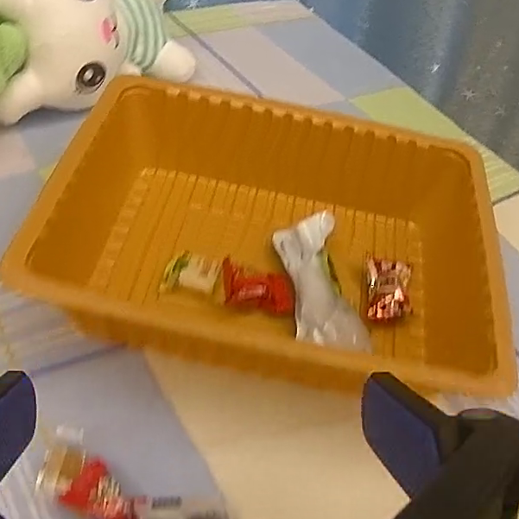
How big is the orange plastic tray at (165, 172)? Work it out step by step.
True size ~ 27.5 cm
Opposite edges: (43, 188), (503, 287)
Size in pixels = sqrt((503 - 43)**2 + (287 - 188)**2) = 471 px
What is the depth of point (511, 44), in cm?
121.8
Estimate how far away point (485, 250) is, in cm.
36.6
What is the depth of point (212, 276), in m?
0.401
